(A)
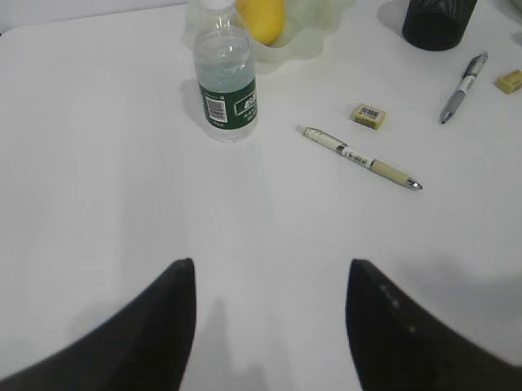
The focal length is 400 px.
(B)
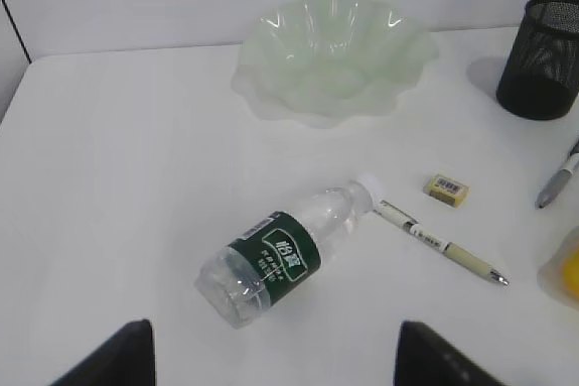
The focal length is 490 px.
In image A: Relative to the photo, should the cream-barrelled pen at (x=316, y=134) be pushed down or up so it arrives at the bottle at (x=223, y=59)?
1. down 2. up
2
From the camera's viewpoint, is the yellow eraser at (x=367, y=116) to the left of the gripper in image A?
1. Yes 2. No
2
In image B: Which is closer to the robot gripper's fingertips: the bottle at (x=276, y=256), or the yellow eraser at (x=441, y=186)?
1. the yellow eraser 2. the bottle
2
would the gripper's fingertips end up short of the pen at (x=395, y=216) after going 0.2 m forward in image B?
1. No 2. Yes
2
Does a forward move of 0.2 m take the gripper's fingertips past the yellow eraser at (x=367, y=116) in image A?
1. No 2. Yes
1
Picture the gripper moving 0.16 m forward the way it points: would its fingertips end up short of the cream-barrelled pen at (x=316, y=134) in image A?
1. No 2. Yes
2
